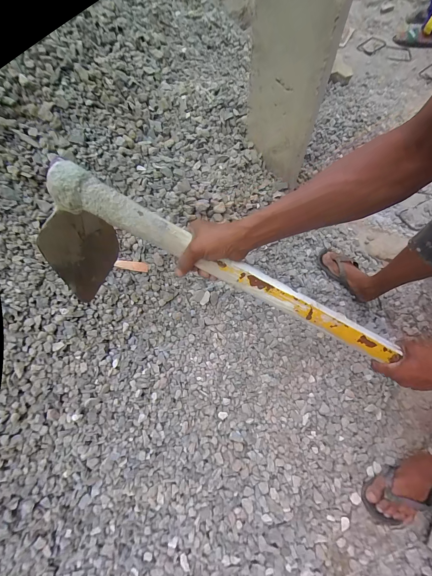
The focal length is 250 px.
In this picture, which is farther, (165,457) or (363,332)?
(165,457)

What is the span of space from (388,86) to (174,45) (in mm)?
1284

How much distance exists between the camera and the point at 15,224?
0.519m

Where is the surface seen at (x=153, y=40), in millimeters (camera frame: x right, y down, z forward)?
(-179, -707, 725)

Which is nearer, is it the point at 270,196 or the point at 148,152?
the point at 148,152

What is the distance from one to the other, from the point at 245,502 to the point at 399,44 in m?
2.379

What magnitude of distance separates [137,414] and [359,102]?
171.1 centimetres

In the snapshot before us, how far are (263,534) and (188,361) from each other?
463 millimetres

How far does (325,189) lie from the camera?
31.1 cm

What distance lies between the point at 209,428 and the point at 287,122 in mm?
801

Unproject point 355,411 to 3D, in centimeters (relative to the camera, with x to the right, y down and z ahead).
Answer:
(40.0, 35.3, 72.7)

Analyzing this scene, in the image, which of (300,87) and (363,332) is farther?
(300,87)

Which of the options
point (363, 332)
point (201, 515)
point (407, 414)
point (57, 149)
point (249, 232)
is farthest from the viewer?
point (407, 414)

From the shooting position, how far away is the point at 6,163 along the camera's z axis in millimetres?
515

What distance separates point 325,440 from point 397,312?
1.755 feet

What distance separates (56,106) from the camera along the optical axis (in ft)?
1.838

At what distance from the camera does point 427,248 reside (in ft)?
1.805

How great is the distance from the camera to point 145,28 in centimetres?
73.3

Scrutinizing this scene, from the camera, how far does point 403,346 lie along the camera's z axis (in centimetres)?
44.6

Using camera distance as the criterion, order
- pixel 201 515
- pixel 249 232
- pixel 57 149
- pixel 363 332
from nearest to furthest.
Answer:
pixel 249 232, pixel 363 332, pixel 57 149, pixel 201 515

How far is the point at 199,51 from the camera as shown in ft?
2.936

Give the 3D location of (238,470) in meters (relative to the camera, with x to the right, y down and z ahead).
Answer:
(0.059, 0.471, 0.656)

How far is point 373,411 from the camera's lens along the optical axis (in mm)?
748
